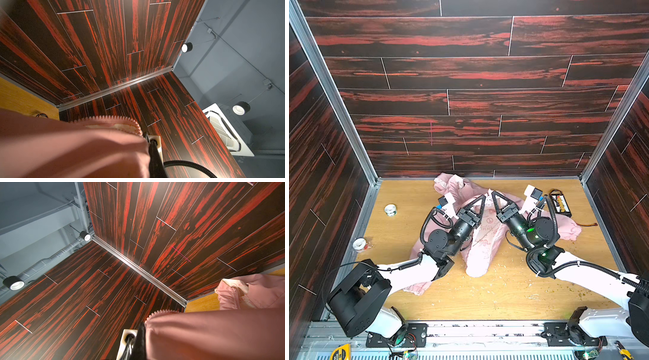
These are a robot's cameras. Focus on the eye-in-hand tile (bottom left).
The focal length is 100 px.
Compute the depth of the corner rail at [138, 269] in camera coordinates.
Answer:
33.5 inches
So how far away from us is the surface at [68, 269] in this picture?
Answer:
27.5 inches
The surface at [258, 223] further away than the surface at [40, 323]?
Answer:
no
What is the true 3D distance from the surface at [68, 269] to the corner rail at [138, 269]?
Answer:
20.0 inches
